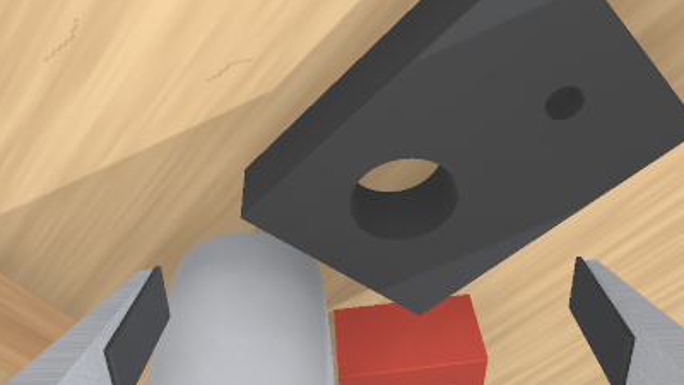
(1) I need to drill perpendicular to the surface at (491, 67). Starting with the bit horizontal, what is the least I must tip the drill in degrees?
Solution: 90°
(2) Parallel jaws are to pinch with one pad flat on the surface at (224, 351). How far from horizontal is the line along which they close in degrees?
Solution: 0°
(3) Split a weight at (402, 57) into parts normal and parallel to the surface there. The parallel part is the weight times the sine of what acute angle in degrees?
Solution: 89°
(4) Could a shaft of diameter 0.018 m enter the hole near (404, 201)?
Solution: yes
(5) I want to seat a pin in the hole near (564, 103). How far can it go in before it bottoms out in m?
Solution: 0.011 m
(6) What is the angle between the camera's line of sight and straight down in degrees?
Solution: 42°
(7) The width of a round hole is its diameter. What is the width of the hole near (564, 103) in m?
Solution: 0.013 m
